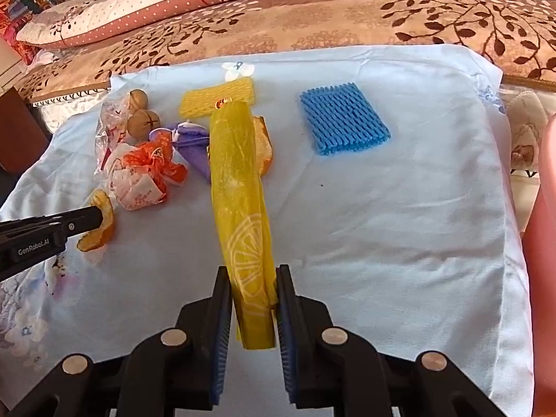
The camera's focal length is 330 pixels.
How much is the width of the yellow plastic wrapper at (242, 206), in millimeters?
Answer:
19
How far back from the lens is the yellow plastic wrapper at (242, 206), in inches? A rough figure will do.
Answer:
4
